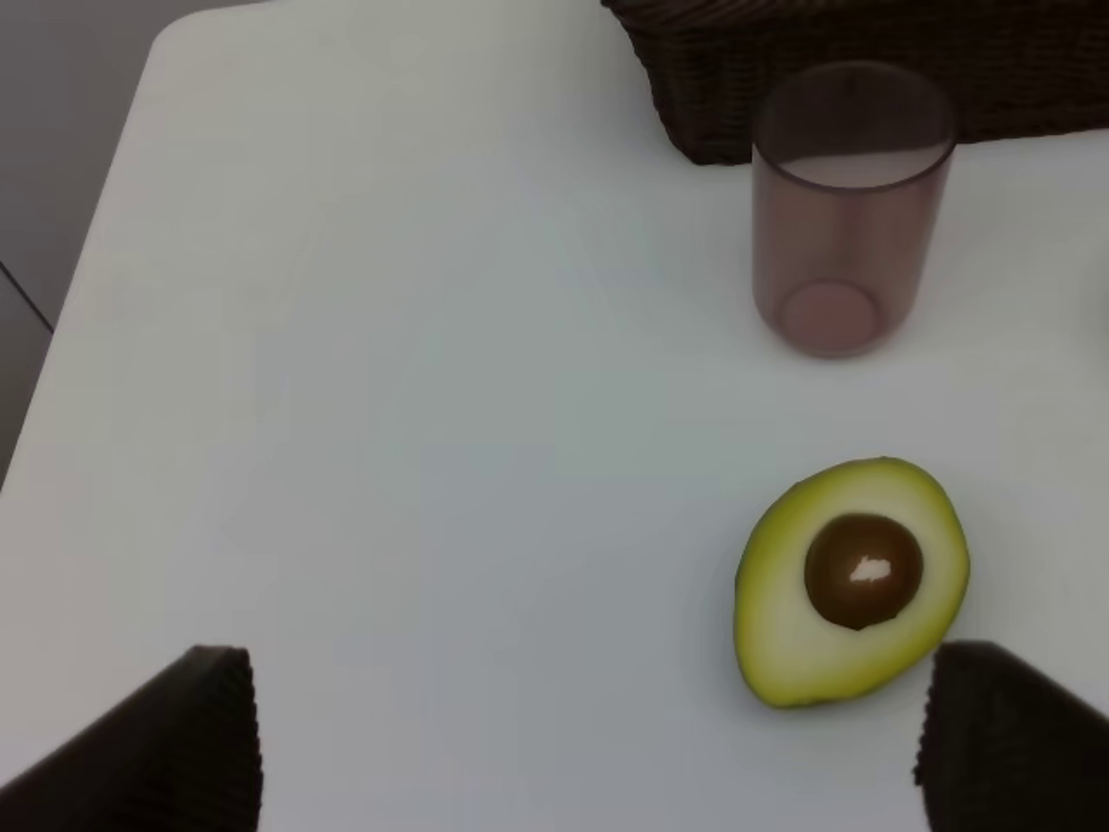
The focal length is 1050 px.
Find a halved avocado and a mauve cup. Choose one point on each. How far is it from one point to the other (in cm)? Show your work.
Halved avocado: at (849, 581), depth ≈ 29.0 cm
Mauve cup: at (849, 208), depth ≈ 31.7 cm
Difference across the image ≈ 10.7 cm
Depth difference = 31.7 − 29.0 = 2.7 cm
Distance = √(difference across the image² + depth difference²) = √(10.7² + 2.7²) = 11.0 cm
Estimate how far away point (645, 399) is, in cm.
38.5
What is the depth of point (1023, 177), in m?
0.426
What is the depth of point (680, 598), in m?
0.340
